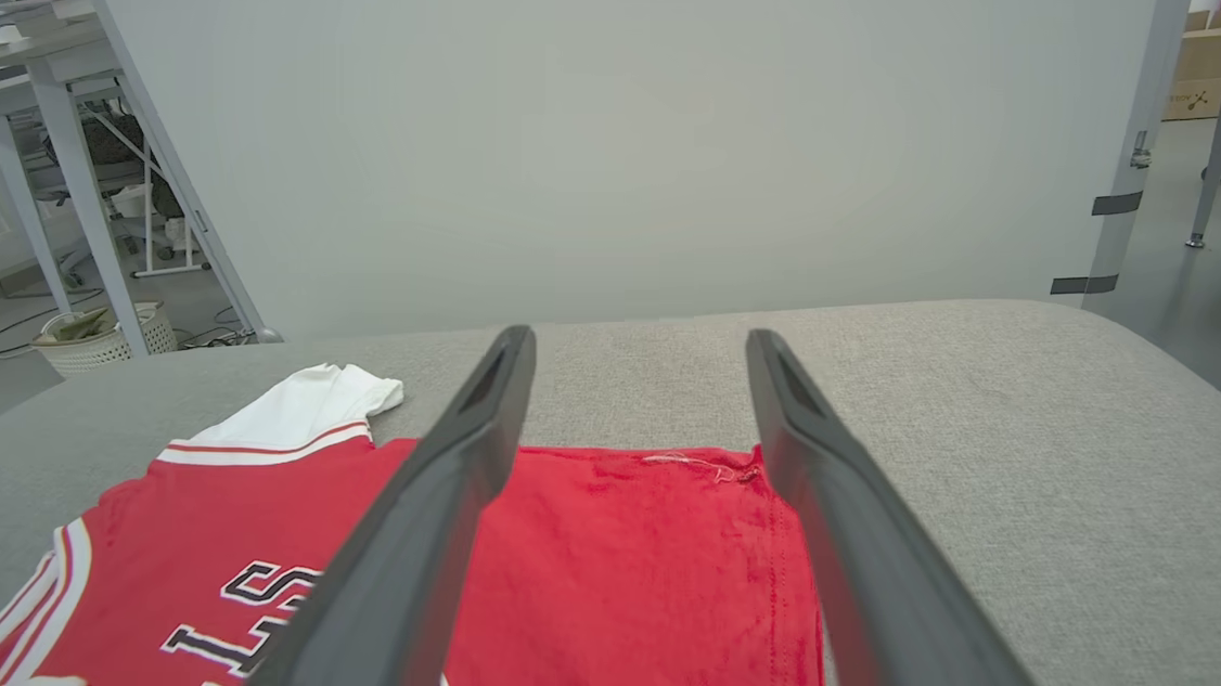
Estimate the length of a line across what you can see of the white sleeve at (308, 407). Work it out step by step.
Physical size ≈ 15.1 cm
Edge pixels: (209, 427), (403, 388)
Size in the image = √((403 − 209)² + (427 − 388)²) = 198 px
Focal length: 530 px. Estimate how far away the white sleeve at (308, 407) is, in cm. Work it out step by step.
Distance from the camera = focal length × physical size ÷ size in the image = 530 × 15.1 ÷ 198 = 40.4 cm
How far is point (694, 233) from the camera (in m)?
0.646
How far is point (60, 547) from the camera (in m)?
0.312
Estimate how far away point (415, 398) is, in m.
0.408
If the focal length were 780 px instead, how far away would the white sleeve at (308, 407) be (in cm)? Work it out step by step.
Distance from the camera = focal length × physical size ÷ size in the image = 780 × 15.1 ÷ 198 = 59.5 cm
